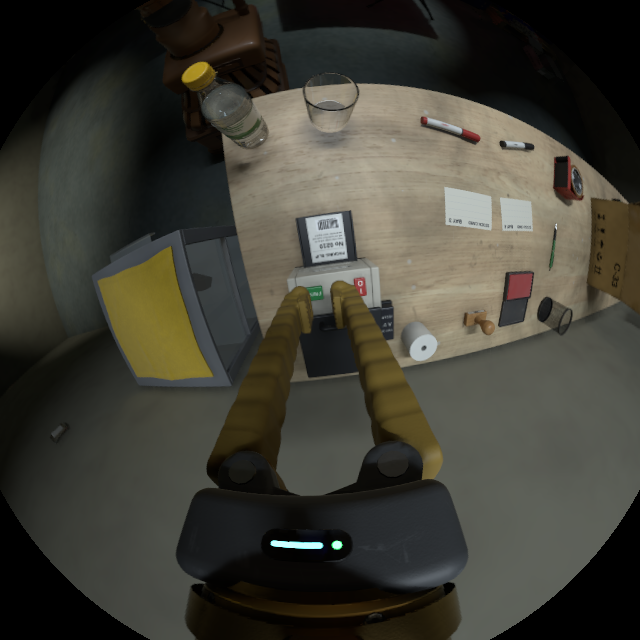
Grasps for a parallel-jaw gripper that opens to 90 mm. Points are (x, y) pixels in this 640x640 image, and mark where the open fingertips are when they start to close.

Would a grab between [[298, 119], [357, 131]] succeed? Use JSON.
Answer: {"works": false, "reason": "slips"}

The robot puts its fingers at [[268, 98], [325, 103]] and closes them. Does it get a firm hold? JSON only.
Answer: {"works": false, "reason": "blocked"}

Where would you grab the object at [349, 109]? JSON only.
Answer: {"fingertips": [[299, 111], [359, 116]]}

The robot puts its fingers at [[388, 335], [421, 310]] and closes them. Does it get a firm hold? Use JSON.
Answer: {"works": false, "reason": "misses"}

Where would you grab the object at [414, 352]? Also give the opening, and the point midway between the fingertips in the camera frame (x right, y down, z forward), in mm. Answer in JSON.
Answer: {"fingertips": [[402, 351], [432, 327]], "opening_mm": 80, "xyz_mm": [200, 41, 416]}

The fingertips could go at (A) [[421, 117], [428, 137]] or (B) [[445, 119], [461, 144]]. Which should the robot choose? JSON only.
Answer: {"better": "B", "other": "off_balance"}

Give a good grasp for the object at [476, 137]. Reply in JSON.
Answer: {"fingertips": [[450, 120], [450, 141]]}

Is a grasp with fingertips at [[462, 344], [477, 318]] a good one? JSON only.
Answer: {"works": false, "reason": "slips"}

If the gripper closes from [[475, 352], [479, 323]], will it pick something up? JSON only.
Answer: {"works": false, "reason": "finger_hits_object"}

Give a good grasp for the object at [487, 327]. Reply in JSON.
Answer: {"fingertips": [[479, 337], [487, 309]]}

